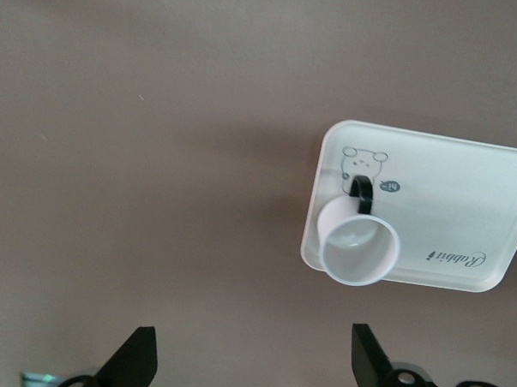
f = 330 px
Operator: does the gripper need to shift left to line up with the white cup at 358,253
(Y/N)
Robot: N.
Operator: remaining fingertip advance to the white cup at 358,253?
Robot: 30.4cm.
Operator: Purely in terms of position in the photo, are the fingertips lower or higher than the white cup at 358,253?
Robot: Lower.
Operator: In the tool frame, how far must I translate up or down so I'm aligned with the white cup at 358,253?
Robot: Down: 2.9cm.
